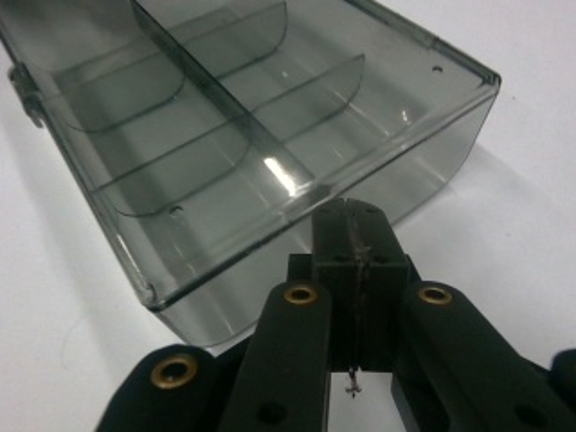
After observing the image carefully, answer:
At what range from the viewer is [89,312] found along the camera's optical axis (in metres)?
0.140

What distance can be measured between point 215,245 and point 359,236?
0.264 feet

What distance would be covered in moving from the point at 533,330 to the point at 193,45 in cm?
18.7

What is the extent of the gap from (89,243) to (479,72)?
0.156 m

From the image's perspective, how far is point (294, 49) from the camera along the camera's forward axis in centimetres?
21.3

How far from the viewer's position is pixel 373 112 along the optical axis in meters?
0.180

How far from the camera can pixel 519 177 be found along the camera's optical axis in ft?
0.530

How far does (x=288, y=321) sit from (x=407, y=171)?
0.077m

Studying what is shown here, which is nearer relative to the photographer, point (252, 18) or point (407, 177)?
point (407, 177)

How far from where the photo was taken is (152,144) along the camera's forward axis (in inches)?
7.17

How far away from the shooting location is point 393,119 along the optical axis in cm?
17.3

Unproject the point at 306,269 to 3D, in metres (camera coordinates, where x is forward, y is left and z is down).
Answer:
(0.085, -0.004, 0.012)

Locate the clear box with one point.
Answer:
(285,175)

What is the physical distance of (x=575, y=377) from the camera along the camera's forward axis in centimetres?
5.2

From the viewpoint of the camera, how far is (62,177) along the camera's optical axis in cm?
17.7

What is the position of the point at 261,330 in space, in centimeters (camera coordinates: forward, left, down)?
(6.3, 0.4, 1.8)

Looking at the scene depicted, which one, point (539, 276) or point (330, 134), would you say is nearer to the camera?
point (539, 276)

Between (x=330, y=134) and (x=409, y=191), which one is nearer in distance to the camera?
(x=409, y=191)
